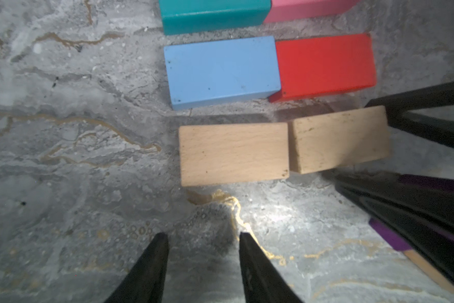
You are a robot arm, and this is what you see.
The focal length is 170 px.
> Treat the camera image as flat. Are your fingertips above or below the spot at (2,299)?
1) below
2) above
2
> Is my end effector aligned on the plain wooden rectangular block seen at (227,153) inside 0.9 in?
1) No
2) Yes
1
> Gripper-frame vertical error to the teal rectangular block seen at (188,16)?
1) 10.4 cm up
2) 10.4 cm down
1
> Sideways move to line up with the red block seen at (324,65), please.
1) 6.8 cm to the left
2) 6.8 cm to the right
2
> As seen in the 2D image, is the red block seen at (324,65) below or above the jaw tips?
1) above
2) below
1
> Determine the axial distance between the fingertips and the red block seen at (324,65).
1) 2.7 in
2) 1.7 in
2
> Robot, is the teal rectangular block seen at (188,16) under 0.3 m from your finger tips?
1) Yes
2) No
1
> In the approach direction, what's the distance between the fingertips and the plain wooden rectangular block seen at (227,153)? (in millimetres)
16 mm
